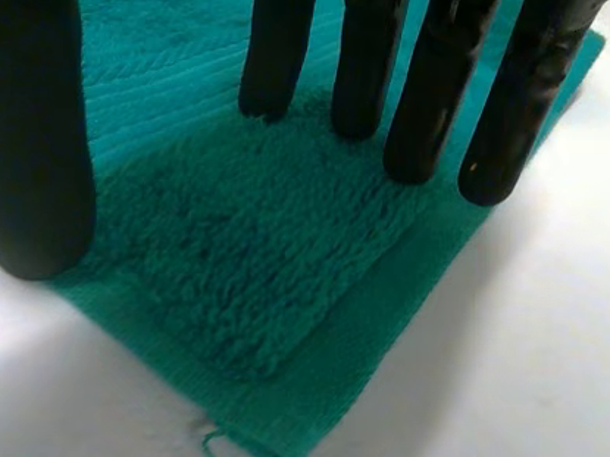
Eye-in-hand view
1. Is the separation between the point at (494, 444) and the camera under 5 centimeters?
No.
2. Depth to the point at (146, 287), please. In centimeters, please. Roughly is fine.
Approx. 11 centimeters.
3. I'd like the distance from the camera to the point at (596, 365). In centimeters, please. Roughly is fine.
Approx. 14 centimeters.
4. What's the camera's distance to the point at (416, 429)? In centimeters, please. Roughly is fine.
Approx. 11 centimeters.
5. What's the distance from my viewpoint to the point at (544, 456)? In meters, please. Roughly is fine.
Approx. 0.11 meters.
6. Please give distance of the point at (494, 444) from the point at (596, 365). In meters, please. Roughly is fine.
Approx. 0.04 meters.
